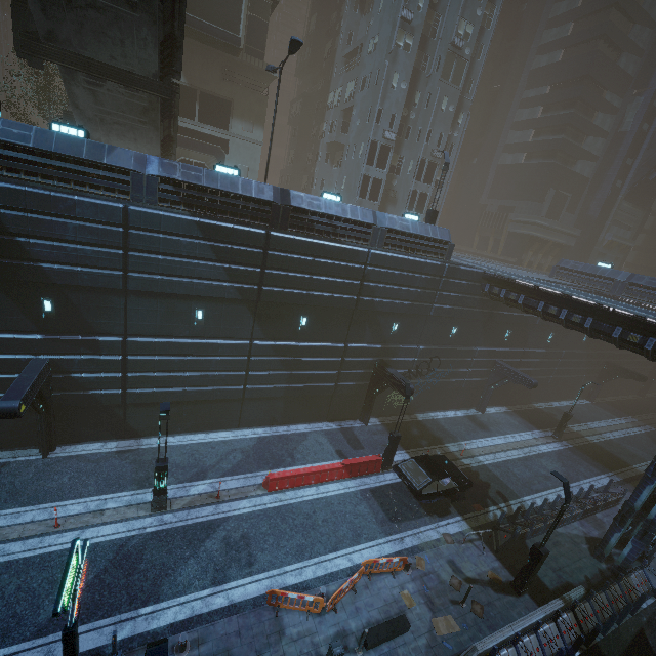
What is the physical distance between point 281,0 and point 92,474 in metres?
86.8

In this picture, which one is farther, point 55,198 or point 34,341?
point 34,341

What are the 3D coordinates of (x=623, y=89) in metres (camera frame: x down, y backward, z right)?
(-30.40, -41.84, 37.72)

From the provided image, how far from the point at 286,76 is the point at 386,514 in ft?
263

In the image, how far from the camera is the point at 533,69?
44.8m

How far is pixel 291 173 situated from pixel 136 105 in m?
29.2

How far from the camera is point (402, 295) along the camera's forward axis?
21047 mm

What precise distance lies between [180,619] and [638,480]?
30.7 meters

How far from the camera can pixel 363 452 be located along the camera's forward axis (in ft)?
67.4

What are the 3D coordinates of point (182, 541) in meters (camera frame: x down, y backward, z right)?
(8.57, -13.15, -5.81)

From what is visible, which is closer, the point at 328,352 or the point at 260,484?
the point at 260,484

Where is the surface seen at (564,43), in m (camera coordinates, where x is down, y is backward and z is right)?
(-35.88, -41.38, 29.80)

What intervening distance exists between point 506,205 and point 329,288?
134 feet

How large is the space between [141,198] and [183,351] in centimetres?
729

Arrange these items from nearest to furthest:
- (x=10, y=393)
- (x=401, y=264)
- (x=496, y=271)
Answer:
(x=10, y=393)
(x=401, y=264)
(x=496, y=271)

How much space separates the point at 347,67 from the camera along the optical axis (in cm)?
3634

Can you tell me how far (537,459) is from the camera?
23875 mm

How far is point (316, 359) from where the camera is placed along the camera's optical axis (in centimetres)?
2027

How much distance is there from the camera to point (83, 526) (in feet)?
42.4

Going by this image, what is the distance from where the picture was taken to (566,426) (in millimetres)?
29766

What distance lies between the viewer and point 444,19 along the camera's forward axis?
30.0 meters

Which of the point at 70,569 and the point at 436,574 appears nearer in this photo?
the point at 70,569

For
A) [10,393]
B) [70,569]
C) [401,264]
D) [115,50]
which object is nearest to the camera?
[70,569]
